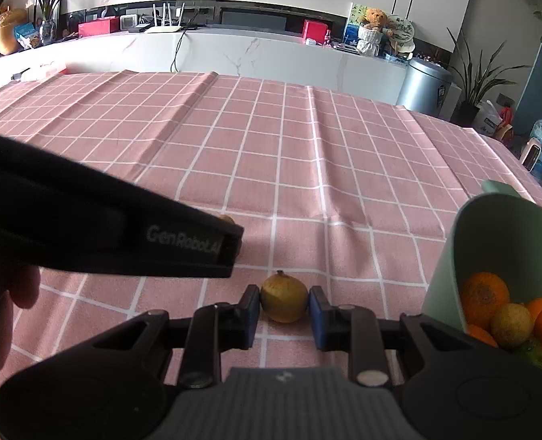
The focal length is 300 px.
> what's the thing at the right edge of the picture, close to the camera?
it's a grey-green container with some round orange and brownish fruits in it.
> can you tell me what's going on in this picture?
a black robot gripper is at a small round yellow-brown fruit over a table with a pink and white checked cloth, with a container of fruit on the right and a cluttered white counter in the background.
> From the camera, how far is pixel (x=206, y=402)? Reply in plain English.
The depth is 5 cm.
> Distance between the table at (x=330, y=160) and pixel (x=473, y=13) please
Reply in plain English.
Straight line: 203 cm.
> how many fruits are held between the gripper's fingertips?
just one
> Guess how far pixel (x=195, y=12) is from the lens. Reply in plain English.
Approximately 142 cm.
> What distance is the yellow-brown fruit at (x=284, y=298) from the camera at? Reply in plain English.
Around 13 cm.
